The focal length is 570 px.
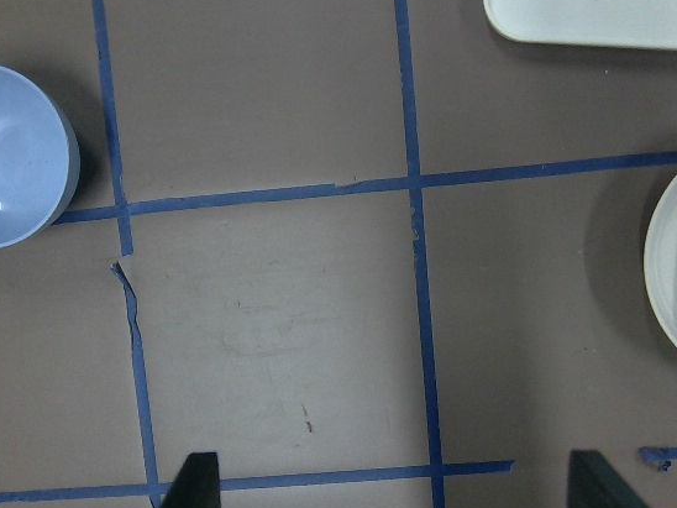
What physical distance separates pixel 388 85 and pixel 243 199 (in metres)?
0.147

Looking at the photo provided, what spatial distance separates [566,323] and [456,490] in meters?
0.165

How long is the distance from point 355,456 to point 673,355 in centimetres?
27.1

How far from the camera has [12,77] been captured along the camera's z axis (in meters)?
0.423

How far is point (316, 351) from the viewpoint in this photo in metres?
0.471

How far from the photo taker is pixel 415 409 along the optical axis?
0.470 metres

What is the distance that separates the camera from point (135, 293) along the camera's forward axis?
476 mm

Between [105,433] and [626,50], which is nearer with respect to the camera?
[626,50]

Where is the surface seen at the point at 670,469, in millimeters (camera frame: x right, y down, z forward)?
(271, 176, 462)

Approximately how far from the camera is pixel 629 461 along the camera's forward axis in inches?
18.26

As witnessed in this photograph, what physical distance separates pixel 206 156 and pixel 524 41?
0.263m

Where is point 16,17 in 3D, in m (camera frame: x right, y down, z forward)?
(-0.260, -0.191, 0.466)

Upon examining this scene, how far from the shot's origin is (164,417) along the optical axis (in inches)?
18.96

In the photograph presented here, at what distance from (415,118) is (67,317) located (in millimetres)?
330

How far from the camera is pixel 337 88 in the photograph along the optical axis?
456mm

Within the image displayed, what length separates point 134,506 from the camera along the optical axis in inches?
19.23

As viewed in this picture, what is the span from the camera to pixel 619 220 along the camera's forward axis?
0.451 meters

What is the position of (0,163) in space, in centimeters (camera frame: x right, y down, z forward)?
(-27.4, -7.3, 46.8)

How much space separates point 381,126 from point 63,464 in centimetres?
39.0
